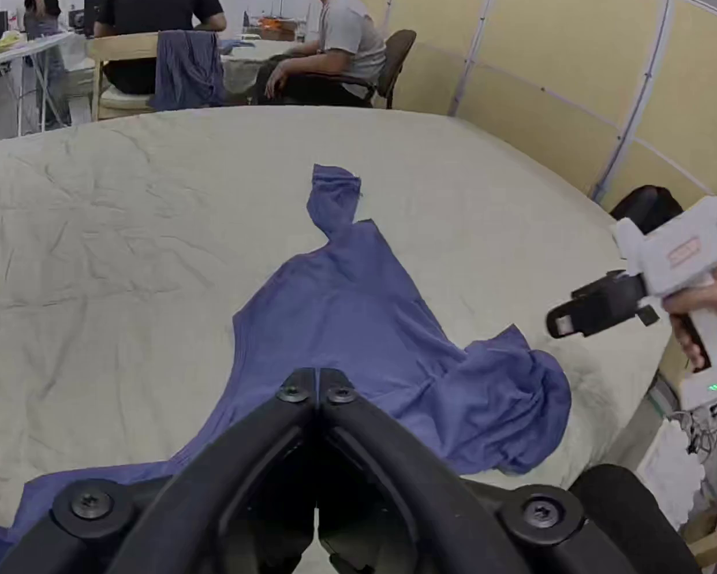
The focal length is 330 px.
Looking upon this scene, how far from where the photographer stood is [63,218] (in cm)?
39.4

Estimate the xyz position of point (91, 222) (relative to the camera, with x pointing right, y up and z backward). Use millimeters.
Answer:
(-432, 87, -408)

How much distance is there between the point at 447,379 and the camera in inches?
13.98

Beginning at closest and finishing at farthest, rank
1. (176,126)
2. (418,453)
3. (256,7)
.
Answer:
(418,453)
(176,126)
(256,7)

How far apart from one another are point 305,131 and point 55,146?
68.6cm

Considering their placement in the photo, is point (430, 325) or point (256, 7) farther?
point (256, 7)

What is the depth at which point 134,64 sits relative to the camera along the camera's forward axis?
32.14 inches

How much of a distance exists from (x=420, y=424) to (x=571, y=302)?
0.709 ft

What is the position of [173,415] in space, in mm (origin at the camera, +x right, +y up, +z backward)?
(-177, -136, -280)

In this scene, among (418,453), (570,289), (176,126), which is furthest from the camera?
(176,126)

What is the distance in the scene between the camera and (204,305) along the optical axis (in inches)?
14.82

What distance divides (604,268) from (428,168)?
19.99 inches

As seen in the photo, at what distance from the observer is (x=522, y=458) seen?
0.972 feet

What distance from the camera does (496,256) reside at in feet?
1.903

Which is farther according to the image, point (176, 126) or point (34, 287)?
point (176, 126)

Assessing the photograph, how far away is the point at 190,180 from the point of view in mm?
545

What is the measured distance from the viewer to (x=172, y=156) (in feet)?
1.939

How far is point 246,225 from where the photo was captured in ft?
1.615

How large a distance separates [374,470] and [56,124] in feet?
7.384

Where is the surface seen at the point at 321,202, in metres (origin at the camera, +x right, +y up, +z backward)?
(-0.067, 0.152, -0.576)

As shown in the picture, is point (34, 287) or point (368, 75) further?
point (368, 75)

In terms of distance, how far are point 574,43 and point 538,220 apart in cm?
108.1

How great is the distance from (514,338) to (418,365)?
16.2 cm
